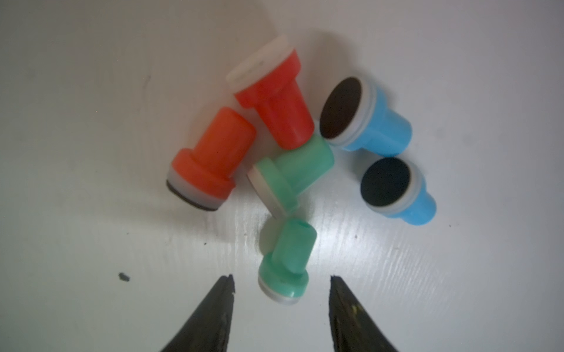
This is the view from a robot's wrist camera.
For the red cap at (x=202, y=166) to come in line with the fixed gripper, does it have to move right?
yes
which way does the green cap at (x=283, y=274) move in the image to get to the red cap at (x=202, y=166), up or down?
up
